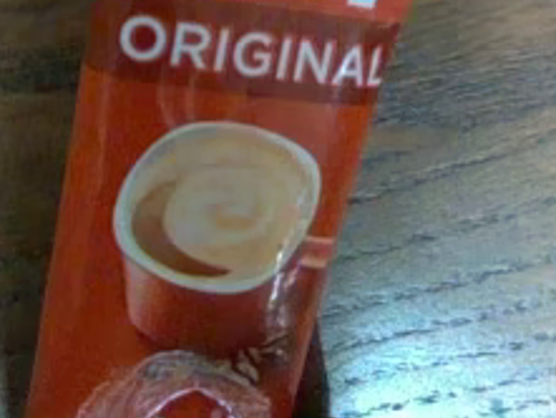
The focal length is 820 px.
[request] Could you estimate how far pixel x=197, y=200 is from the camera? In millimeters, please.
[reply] 71mm
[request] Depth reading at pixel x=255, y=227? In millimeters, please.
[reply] 73mm
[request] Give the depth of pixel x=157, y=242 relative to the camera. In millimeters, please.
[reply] 72mm
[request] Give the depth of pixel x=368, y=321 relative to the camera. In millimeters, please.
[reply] 96mm
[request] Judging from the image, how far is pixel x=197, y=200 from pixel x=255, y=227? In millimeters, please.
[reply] 6mm
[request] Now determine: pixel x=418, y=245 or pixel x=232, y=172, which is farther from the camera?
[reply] pixel x=418, y=245
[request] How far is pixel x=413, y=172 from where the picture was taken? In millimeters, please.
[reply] 90mm
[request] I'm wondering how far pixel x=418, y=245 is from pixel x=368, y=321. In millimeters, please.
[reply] 10mm
